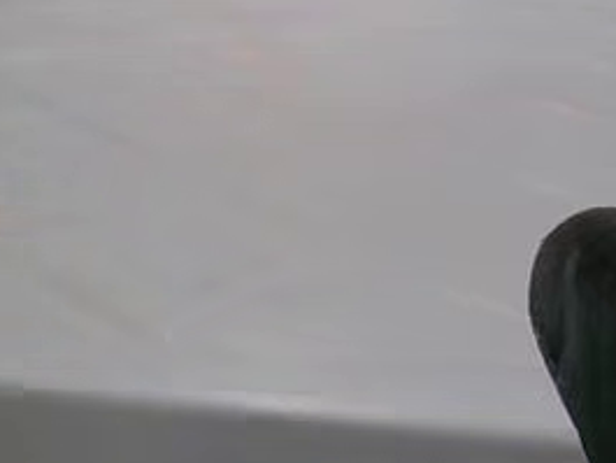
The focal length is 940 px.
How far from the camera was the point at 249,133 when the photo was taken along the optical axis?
1.593 ft

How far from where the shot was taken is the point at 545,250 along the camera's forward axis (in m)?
0.109

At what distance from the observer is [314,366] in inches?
11.42

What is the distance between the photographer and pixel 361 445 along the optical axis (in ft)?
0.912

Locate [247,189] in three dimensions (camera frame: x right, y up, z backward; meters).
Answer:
(-0.027, 0.019, -0.420)

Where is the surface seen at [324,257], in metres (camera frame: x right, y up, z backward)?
(0.005, -0.009, -0.361)

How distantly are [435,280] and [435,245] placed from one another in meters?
0.031

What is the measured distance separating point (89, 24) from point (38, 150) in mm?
337

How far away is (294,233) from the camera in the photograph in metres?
0.380

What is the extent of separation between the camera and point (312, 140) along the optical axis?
48.5 centimetres

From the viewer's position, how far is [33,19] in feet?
2.465

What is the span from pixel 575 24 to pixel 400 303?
554mm

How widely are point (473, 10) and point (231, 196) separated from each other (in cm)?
49.2

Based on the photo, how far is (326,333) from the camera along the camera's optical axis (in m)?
0.309

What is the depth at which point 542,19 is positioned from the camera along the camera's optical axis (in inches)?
32.43

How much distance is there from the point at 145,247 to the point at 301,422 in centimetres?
11.2

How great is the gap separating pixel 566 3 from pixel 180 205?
0.562m

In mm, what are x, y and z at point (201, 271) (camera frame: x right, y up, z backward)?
(-39, -14, -343)
